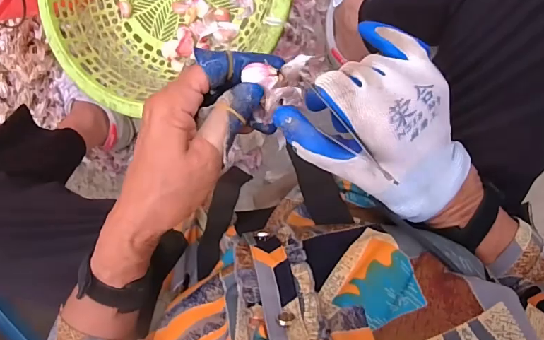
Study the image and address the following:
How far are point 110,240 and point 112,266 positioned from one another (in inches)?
0.80

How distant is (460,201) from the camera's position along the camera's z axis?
0.300 meters

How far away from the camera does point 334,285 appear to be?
282 mm

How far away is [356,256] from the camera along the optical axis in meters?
0.297

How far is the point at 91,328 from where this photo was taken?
0.329 meters

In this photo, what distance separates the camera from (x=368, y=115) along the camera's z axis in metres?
0.269

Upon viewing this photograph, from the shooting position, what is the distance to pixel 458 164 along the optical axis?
29.3 cm

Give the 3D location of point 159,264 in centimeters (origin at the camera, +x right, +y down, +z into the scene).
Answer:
(-9.8, 8.4, 37.0)

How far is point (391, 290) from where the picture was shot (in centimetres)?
26.6

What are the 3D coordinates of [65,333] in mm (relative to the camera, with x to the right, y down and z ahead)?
(-176, 147, 332)

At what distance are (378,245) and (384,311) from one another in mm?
53

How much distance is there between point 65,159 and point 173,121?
476mm

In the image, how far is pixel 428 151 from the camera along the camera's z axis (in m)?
0.287

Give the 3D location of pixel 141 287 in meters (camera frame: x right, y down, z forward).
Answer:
(-0.107, 0.100, 0.346)

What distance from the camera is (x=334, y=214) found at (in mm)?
383
